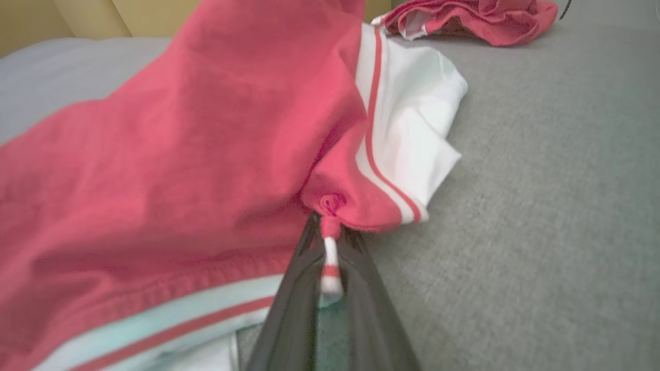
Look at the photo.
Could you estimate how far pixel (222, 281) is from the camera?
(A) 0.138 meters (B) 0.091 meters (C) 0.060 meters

B

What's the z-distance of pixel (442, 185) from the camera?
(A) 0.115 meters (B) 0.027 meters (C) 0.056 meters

A

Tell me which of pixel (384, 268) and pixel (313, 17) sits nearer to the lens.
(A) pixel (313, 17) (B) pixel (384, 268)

B

